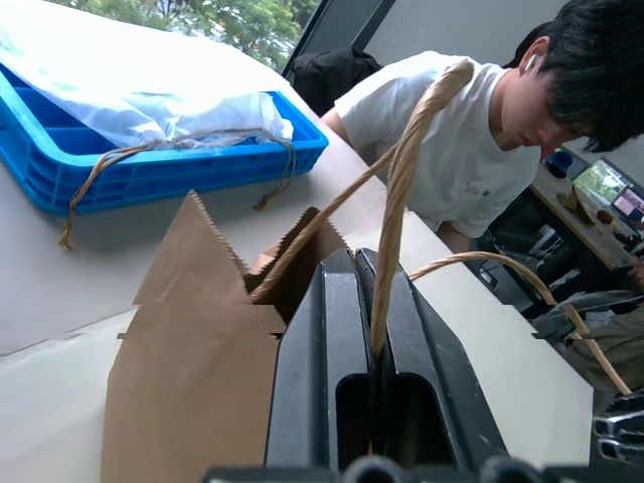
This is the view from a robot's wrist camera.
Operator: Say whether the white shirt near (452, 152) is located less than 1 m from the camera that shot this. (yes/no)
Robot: yes
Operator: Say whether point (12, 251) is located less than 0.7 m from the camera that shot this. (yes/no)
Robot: yes
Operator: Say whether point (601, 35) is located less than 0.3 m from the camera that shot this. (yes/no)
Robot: no
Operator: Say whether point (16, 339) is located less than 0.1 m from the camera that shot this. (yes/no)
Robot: no
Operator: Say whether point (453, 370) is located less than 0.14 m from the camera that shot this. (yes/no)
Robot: yes
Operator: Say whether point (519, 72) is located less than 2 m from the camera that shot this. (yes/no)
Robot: yes
